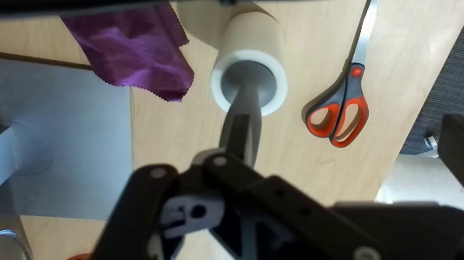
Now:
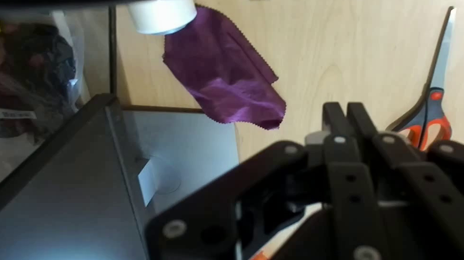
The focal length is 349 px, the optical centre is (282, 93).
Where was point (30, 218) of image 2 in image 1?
out of view
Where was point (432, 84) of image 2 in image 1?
[353, 59]
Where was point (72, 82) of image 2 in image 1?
out of view
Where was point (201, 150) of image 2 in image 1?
[84, 120]
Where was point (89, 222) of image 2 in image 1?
out of view
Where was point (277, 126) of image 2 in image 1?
[179, 98]
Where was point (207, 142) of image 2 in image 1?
[92, 110]
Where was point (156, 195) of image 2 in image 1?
[15, 176]
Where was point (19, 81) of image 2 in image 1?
out of view
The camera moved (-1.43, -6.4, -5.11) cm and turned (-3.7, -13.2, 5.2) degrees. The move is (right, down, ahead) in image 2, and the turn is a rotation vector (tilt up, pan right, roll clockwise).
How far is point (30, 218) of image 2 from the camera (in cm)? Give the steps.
Same point in image 1: out of view, so can't triangulate
Estimated depth ≈ 20.0 cm
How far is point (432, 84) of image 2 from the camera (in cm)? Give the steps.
Same point in image 1: (353, 59)
Lens distortion: small
Without the rotation = (353, 59) rotated by (3.7, 13.2, -5.2) degrees = (439, 22)
Parallax in y = 22 − 84 = -62 px
Pixels from centre = 22 − 93 = -71 px
Depth = (focal length × move down − pixels from centre × move ahead) / parallax = (349 × (-6.4) − (-71) × (-5.11)) / (-62) = (-2233.6 − 362.81) / (-62) = -2596.41 / (-62) = 41.9 cm
